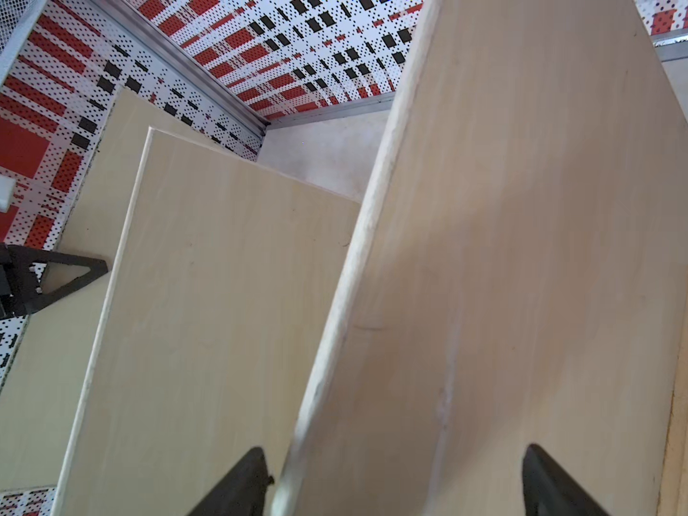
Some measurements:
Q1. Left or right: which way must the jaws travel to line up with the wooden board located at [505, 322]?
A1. right

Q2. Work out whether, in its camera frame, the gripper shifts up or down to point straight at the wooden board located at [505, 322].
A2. up

